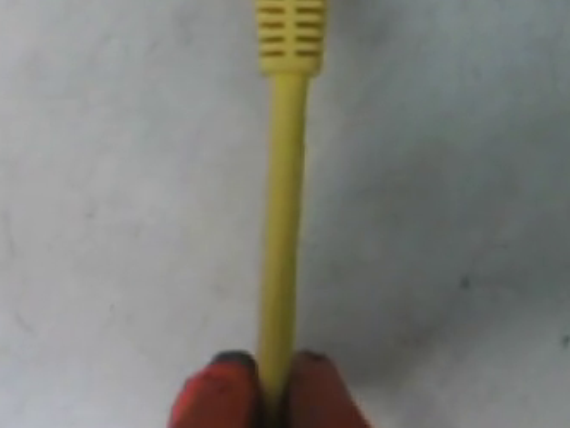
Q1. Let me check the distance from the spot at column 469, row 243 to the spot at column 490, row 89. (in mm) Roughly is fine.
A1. 25 millimeters.

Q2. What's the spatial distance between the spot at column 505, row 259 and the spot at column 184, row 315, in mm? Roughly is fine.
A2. 53 millimeters.

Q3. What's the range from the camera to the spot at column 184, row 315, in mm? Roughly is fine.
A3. 138 millimeters.

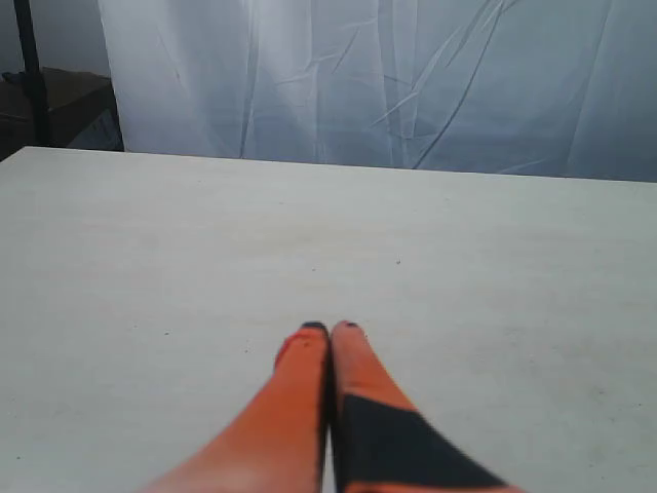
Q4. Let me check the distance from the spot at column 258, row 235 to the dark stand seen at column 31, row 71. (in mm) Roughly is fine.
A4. 491 millimeters.

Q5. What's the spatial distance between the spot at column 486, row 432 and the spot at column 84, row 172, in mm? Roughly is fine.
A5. 548 millimeters.

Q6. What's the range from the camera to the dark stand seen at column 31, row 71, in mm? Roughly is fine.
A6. 754 millimeters.

